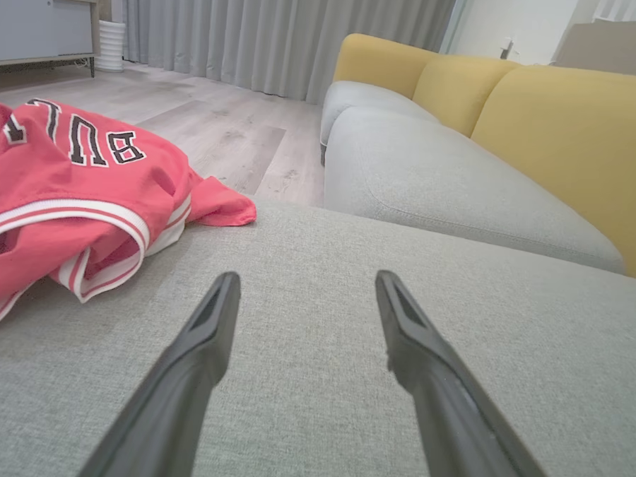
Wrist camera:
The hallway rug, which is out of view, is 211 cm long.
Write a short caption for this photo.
Red jersey on a grey sofa
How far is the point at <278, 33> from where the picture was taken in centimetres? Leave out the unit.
327
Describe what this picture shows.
Two gripper fingers reach over a grey cushioned surface with a crumpled red and white jersey on the left, and a grey and yellow sofa, a pale wood floor and curtains behind.
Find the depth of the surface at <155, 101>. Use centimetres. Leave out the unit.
225
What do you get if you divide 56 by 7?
Dividing 56 by 7 gives 8.
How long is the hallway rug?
The hallway rug is 211 cm long.
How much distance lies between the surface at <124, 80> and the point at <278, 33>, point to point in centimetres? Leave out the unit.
147
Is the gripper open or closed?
Open
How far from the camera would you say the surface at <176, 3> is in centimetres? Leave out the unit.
318
